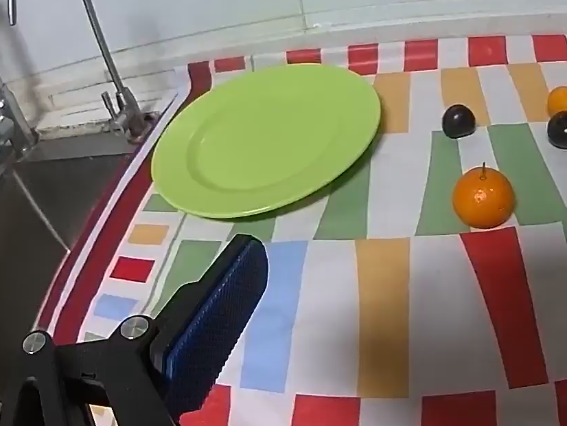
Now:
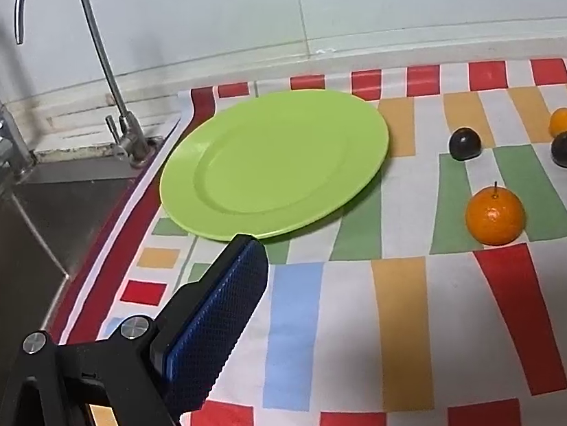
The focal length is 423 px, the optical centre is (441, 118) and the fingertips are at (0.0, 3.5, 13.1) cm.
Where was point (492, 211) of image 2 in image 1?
[479, 193]
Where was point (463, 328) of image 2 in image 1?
[445, 315]
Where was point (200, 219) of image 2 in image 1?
[190, 196]
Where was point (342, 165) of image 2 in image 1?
[333, 142]
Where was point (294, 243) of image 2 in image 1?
[280, 220]
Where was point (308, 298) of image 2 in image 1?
[290, 278]
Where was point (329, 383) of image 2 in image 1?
[306, 365]
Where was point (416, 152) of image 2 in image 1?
[408, 129]
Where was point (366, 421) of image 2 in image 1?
[340, 406]
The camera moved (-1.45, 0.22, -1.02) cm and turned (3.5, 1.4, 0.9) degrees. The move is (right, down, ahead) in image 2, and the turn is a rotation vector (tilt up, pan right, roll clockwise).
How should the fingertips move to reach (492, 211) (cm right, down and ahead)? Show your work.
In image 1: (479, 193)
Lens distortion: small
Without the rotation = (479, 193) rotated by (-3.5, -1.4, -0.9) degrees = (470, 219)
Shift in x = 470 - 492 = -22 px
Pixels from centre = 470 - 441 = 29 px
Depth = (focal length × move right - pixels from centre × move ahead) / shift = (423 × (-1.45) - 29 × (-1.02)) / (-22) = (-613.35 - (-29.58)) / (-22) = -583.77 / (-22) = 26.5 cm
Right of the camera ≈ 3.3 cm
Down from the camera ≈ 6.0 cm
From the fingertips = (right, down, depth) - fingertips = (3.3, 6.0, 26.5) - (0.0, 3.5, 13.1) = (3.3, 2.5, 13.4) cm
Is that point where the fingertips would close? no
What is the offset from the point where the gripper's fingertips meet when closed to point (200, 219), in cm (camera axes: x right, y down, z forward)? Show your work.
In image 1: (190, 196)
Lens distortion: too large to triangulate
Estimated depth ≈ 28.4 cm
Right of the camera ≈ -18.7 cm
Down from the camera ≈ 7.9 cm
From the fingertips = (right, down, depth) - fingertips = (-18.7, 7.9, 28.4) - (0.0, 3.5, 13.1) = (-18.7, 4.4, 15.3) cm
Is that point where the fingertips would close? no
